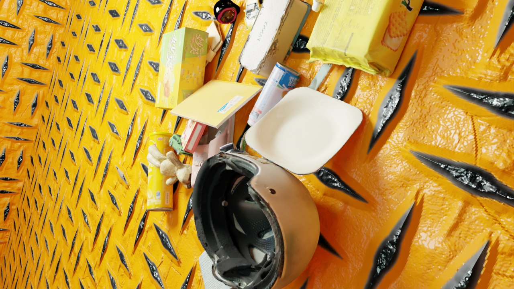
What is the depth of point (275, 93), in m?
0.702
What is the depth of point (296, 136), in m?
0.611
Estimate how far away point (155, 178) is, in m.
0.975
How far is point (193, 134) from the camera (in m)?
0.877
